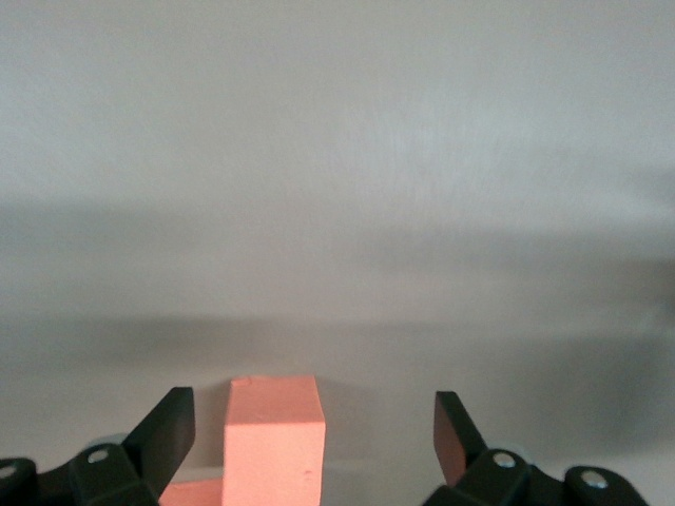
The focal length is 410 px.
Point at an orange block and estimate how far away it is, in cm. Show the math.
Pixel: (275, 422)
Edge pixels: (225, 441), (324, 441)
Apparent size = 324 - 225 = 99 px
Actual size ≈ 5.9 cm
Distance from the camera = focal length * actual size / apparent size = 410 * 5.9 / 99 = 24.4 cm
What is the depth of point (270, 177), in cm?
27.4
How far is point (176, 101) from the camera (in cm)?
25.6
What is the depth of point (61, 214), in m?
0.254
